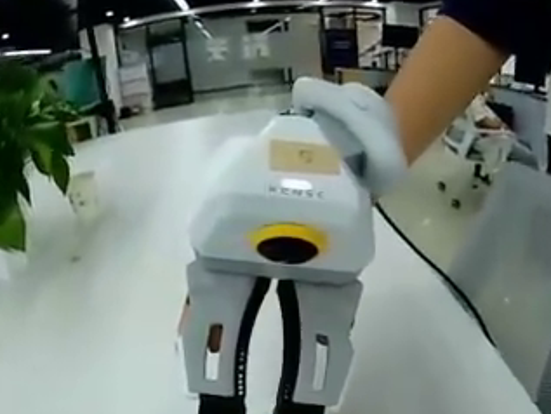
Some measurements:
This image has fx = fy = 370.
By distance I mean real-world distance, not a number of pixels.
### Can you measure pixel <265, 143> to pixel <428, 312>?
About 300 millimetres.

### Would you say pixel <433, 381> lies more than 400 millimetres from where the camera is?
No.

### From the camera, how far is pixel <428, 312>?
Pixel <428, 312> sits about 350 millimetres away.

